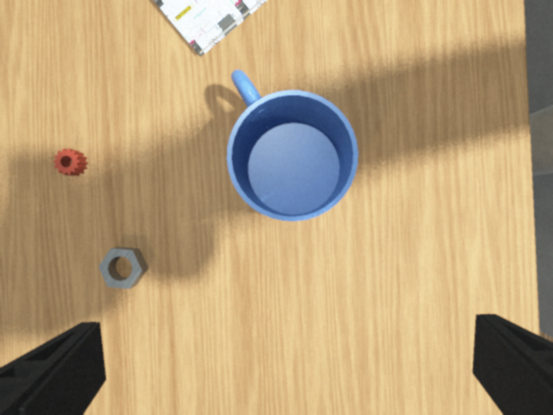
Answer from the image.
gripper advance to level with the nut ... 25.2 cm
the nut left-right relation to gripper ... Left
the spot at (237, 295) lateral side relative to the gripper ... Left
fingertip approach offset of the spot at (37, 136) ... 28.8 cm
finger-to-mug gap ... 27.5 cm
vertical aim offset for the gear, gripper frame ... Up: 2.3 cm
